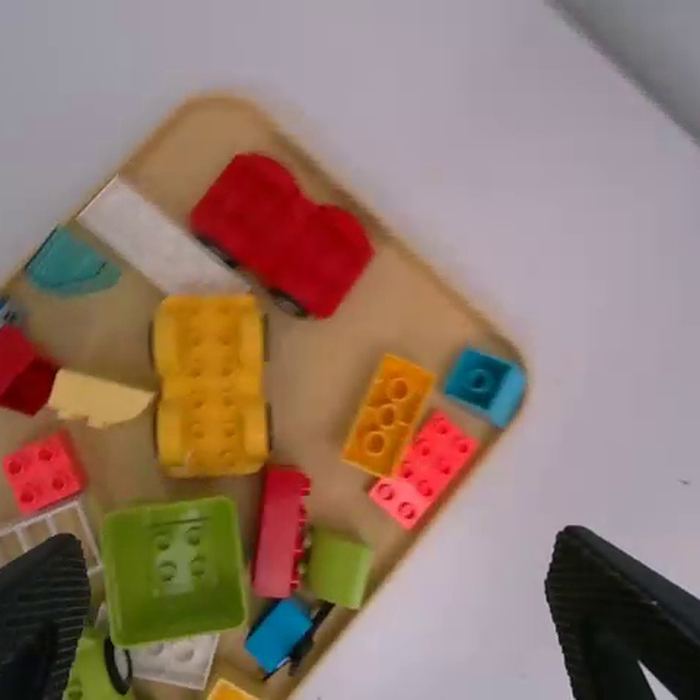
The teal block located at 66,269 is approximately 4 centimetres in width.
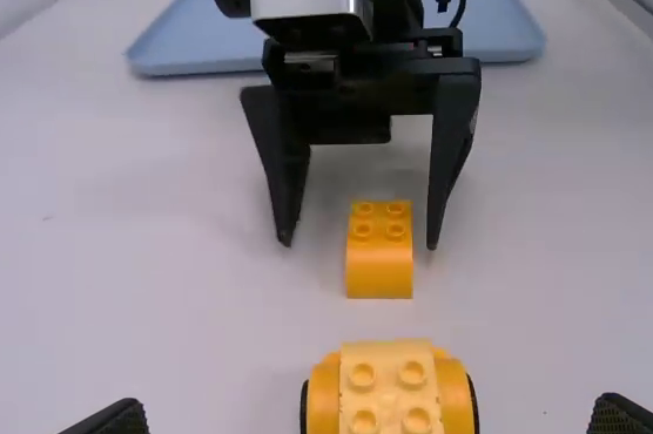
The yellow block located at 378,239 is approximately 3 centimetres in width.
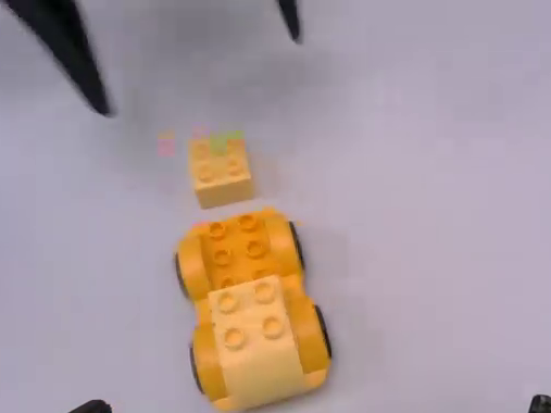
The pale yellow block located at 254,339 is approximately 3 centimetres in width.
